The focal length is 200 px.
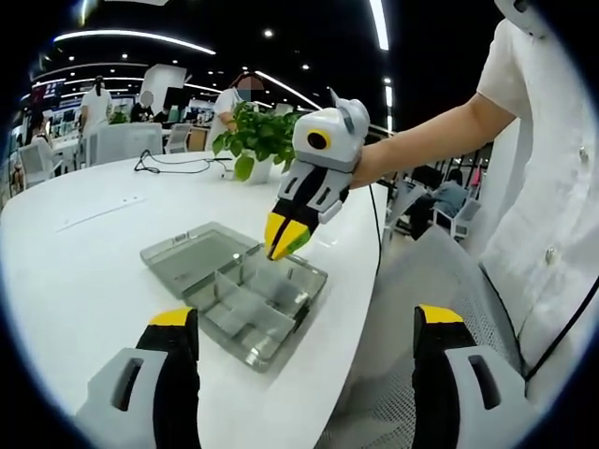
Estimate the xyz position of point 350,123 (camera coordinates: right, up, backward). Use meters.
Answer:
(0.051, 0.109, -0.191)

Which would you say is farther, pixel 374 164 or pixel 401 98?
pixel 401 98

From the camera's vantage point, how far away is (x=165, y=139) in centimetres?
220.3

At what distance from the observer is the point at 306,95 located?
476.1 cm

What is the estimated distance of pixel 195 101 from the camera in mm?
4016

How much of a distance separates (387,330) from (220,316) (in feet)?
0.766

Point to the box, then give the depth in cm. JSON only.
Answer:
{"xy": [179, 251], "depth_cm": 25.4}

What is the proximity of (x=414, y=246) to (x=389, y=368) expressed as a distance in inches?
9.23

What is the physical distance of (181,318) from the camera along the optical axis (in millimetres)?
77

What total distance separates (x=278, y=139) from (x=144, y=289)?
596 mm

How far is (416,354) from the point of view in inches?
2.58

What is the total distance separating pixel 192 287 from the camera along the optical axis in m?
0.187

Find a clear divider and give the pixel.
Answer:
[226, 282]

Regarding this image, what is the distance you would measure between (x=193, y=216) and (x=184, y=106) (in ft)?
12.364

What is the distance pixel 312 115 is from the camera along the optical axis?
7.56 inches

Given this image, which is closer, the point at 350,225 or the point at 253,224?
the point at 253,224

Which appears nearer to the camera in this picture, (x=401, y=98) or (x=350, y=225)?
(x=350, y=225)

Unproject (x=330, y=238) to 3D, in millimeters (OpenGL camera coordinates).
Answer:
(66, -38, -477)

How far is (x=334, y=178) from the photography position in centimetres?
22.5
